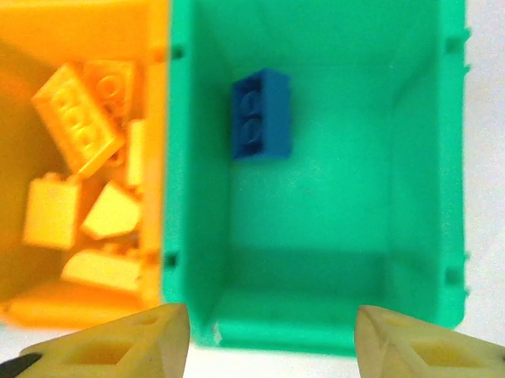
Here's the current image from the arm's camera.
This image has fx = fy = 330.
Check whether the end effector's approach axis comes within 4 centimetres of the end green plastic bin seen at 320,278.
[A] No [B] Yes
[A] No
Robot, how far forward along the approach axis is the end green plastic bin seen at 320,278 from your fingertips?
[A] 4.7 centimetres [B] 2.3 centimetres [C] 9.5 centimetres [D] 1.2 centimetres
[C] 9.5 centimetres
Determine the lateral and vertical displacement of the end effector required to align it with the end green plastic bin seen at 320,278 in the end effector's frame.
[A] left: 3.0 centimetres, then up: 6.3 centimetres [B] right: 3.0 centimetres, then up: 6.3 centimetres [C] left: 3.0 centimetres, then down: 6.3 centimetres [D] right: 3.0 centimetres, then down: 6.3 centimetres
[D] right: 3.0 centimetres, then down: 6.3 centimetres
